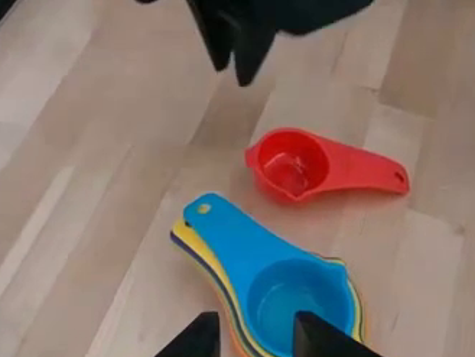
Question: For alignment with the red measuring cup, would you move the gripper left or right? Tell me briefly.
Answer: right

